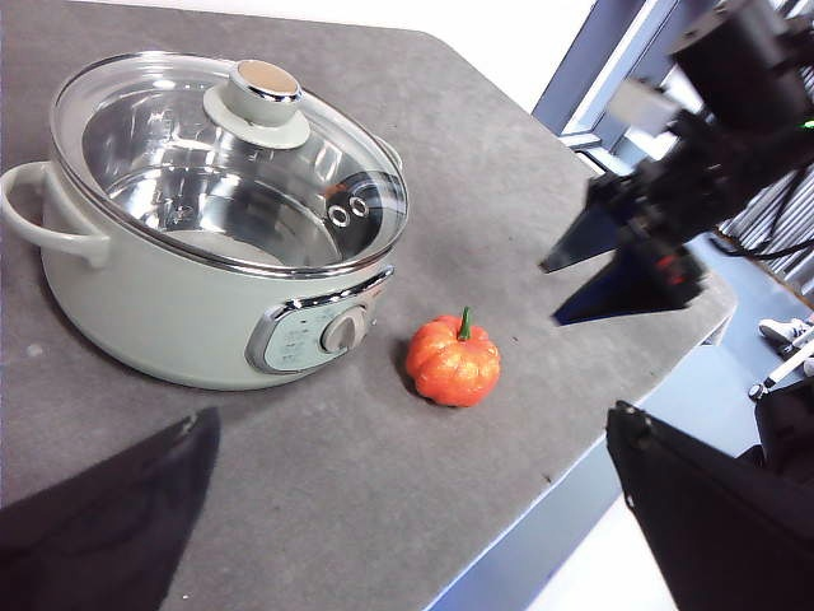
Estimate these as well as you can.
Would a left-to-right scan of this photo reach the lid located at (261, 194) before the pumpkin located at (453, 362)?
Yes

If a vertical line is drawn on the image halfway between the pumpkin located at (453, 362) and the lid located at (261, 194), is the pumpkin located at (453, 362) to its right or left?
Right

